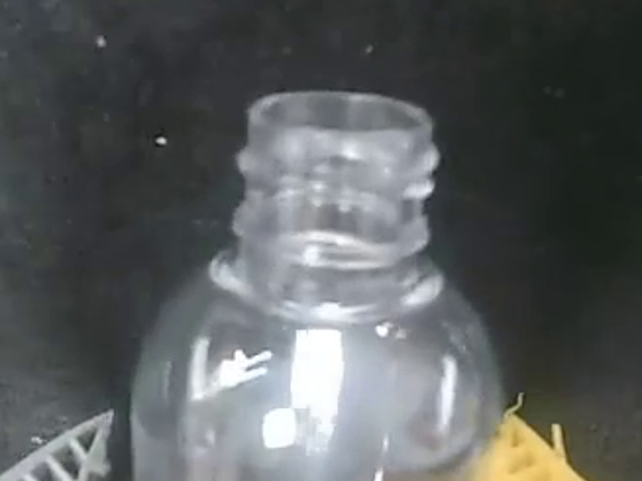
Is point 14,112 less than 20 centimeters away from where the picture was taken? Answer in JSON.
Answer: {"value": true}
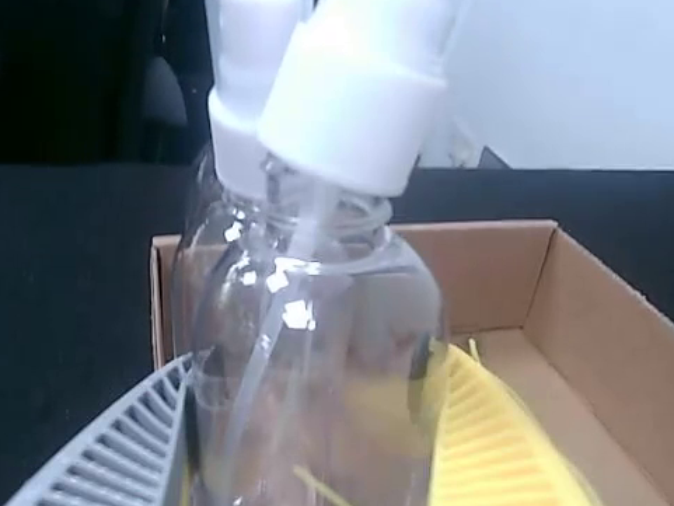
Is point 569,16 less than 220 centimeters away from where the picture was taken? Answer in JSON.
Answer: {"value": true}
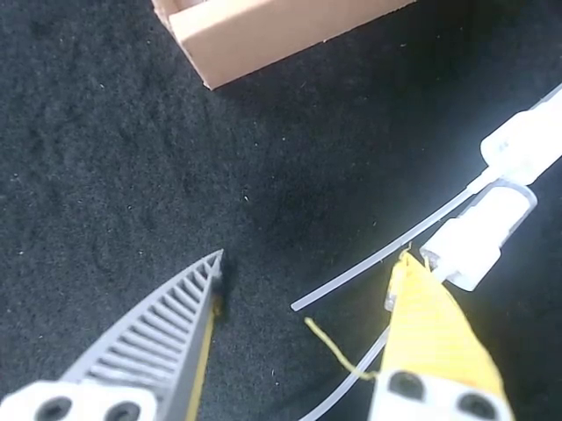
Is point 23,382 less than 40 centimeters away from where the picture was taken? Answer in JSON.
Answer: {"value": true}
